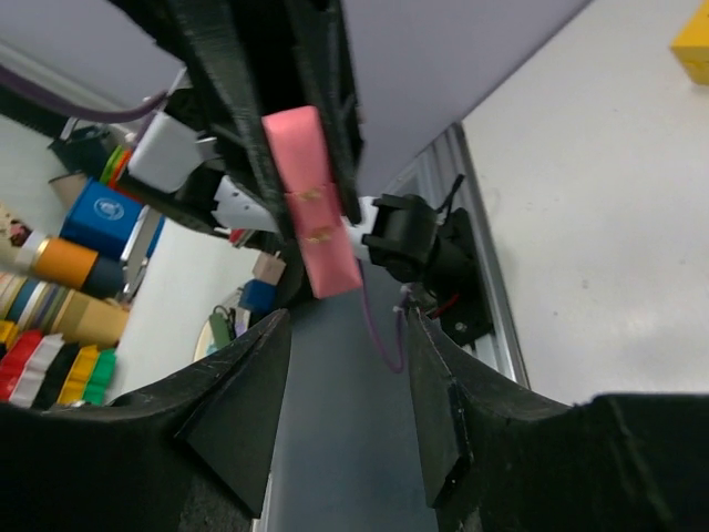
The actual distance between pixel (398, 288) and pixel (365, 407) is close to 184 millimetres.
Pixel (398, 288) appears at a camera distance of 680 millimetres.
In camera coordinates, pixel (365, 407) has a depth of 628 millimetres.
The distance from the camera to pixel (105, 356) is 2162 millimetres.
